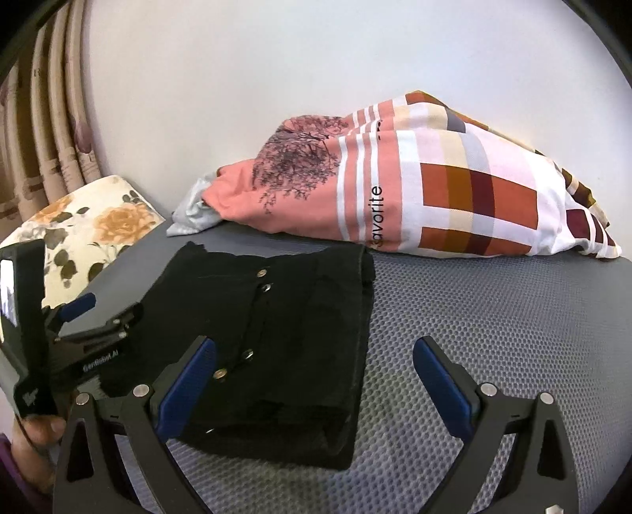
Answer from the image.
Would you say point (490, 348) lies more than 70 millimeters from where the camera is? Return a boolean.

true

Depth comparison between point (203, 367) and point (282, 247): which is farther?

point (282, 247)

For this image, determine the depth of point (465, 213). Answer in mm.

218 millimeters

I want the depth gap: how far behind point (330, 310) is point (438, 217)? Answer in mm.

50 millimeters

distance from camera to point (180, 163)? Answer in mm.

512 millimeters

Tell me the distance between point (330, 310) and point (282, 247). Answer in mm.

151 millimeters

Could you work out the distance between point (490, 348) and point (203, 367)? Answer in mm.

206 millimeters

